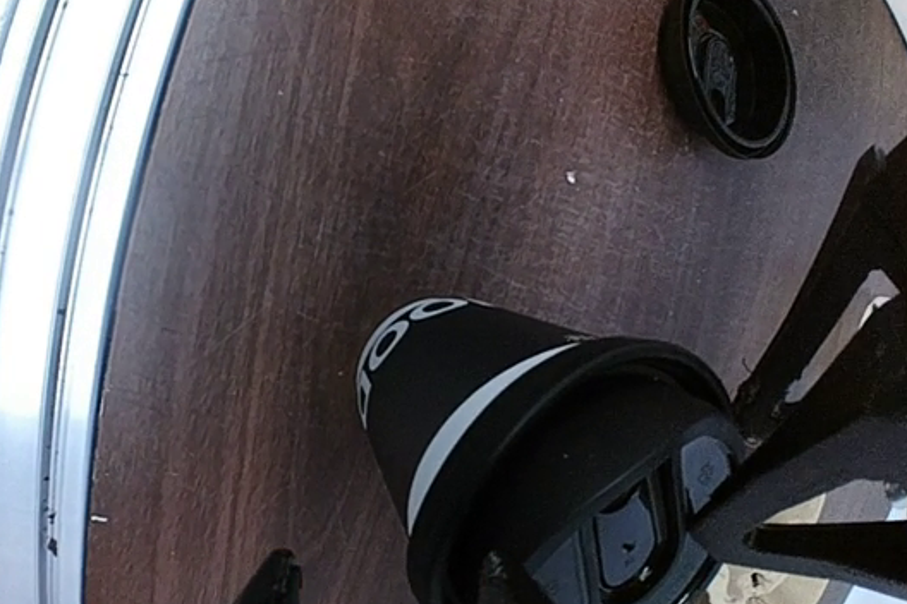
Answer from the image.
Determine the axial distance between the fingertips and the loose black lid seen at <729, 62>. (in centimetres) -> 19.2 cm
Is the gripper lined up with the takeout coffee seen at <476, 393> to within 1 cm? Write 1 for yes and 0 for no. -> 0
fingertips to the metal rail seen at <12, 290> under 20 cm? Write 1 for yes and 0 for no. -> 1
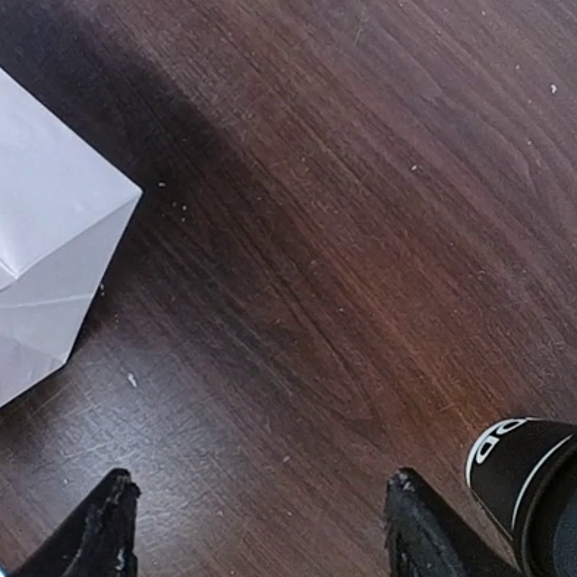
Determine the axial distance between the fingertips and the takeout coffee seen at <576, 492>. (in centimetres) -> 3.8 cm
